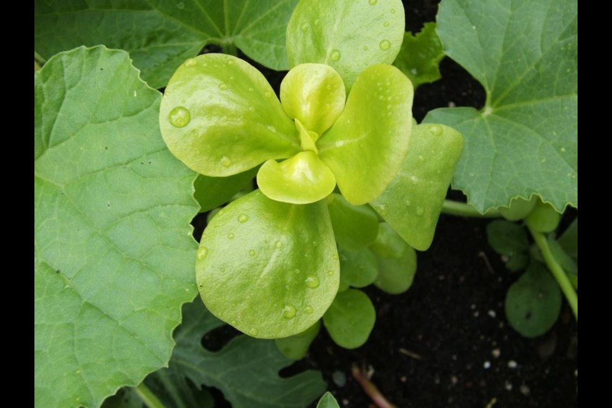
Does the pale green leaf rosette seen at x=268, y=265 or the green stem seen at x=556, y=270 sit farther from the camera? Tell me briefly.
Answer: It would be the green stem.
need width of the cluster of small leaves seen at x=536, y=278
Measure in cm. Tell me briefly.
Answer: My estimate is 2.1 centimeters.
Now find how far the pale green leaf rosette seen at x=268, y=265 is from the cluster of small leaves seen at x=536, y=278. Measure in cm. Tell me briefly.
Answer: Looks like 11.3 centimeters.
